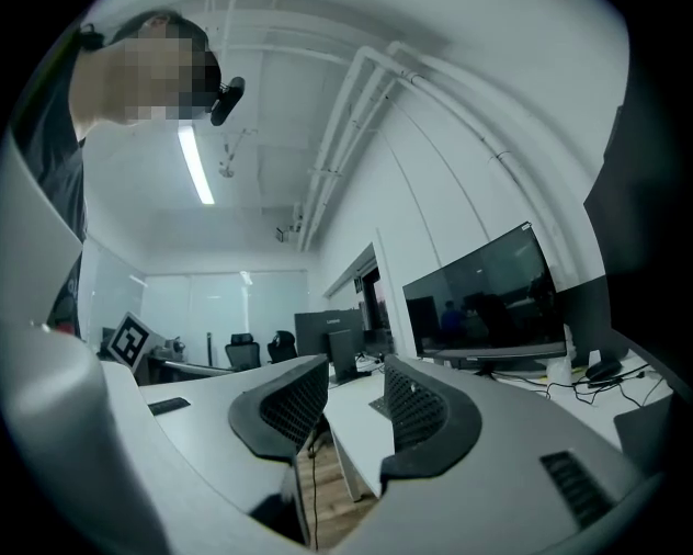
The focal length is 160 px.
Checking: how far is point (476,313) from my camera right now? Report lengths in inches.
Its depth is about 18.1in.
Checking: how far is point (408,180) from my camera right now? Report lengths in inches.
Its depth is about 40.8in.
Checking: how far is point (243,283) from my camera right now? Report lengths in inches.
Its depth is about 117.3in.
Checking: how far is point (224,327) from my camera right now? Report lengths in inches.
Its depth is about 103.1in.
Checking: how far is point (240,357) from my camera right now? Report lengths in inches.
Its depth is about 78.7in.
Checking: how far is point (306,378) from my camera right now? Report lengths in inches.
Its depth is about 3.0in.
